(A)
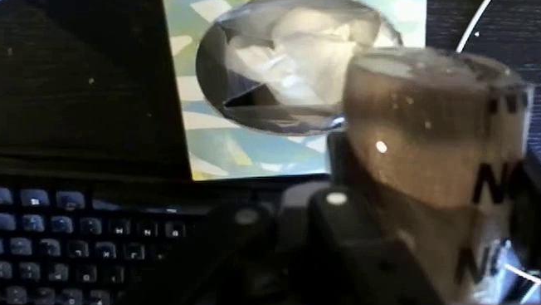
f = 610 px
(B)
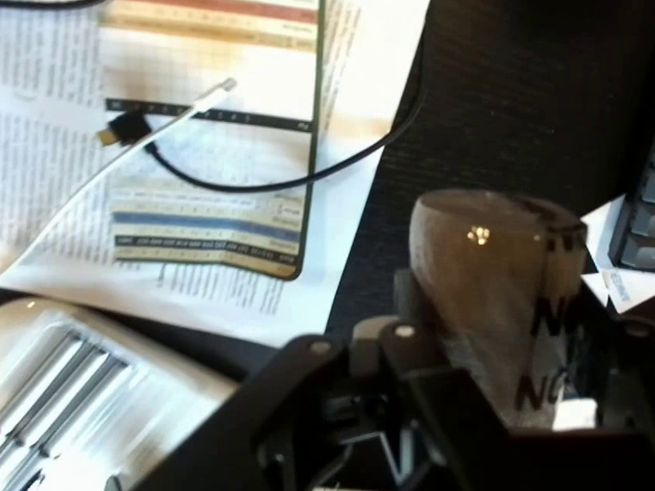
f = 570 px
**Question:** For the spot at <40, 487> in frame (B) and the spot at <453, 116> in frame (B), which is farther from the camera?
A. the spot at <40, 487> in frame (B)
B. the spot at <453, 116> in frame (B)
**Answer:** A.

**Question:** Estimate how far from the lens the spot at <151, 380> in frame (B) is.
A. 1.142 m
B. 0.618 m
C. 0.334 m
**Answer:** C.

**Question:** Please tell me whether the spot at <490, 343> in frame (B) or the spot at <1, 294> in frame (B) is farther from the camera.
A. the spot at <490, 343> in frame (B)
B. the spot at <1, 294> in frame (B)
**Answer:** B.

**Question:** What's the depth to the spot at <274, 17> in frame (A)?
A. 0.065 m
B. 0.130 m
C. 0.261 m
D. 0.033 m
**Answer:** C.

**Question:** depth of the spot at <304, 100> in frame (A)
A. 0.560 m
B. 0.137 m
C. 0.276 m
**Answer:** C.

